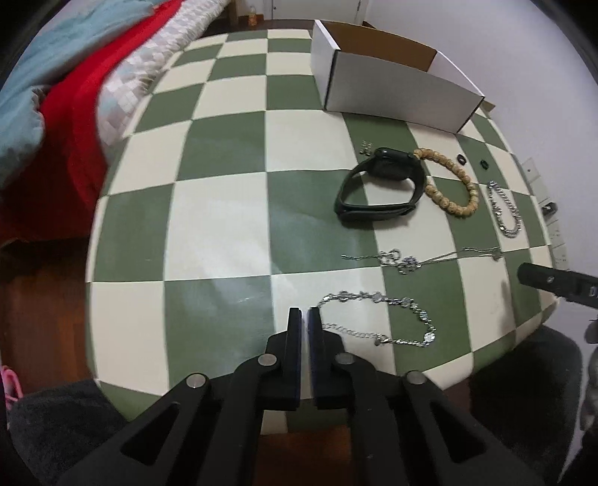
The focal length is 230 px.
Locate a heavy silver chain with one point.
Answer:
[505, 209]

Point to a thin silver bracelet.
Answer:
[389,318]

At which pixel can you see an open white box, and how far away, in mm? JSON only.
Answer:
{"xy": [392, 86], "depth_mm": 156}

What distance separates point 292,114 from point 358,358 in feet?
0.67

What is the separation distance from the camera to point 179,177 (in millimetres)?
157

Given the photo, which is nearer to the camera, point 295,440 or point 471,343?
point 295,440

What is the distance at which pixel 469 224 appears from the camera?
0.17m

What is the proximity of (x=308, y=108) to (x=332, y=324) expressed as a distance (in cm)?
19.2

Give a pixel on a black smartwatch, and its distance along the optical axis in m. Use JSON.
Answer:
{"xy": [381, 187], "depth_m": 0.168}

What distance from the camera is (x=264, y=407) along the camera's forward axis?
0.07m

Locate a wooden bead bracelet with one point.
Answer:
[449, 180]

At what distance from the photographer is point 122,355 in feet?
0.37

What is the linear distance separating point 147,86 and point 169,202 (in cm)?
28.0

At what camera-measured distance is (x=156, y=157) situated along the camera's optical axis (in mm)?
162

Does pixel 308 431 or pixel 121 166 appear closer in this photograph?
pixel 308 431

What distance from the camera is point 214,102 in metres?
0.19

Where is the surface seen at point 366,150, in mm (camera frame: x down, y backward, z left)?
(-89, -179, -56)

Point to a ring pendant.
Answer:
(407, 263)

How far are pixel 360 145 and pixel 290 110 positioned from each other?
7.5 cm

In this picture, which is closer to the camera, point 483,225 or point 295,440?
point 295,440

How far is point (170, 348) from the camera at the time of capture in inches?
4.74

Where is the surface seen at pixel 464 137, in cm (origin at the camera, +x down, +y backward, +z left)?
(-14.7, -20.9, -20.7)

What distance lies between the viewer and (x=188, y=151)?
16.5 cm
